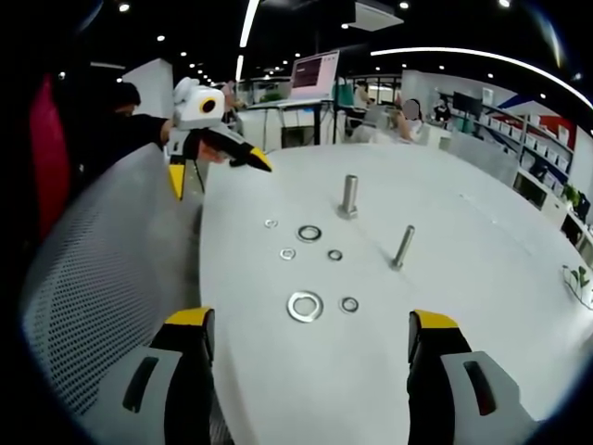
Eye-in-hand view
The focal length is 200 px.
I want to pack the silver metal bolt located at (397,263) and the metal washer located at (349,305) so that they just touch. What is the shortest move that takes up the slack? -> 7 centimeters
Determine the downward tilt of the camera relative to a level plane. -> 36°
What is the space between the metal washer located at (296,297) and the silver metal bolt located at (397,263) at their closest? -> 10 centimeters
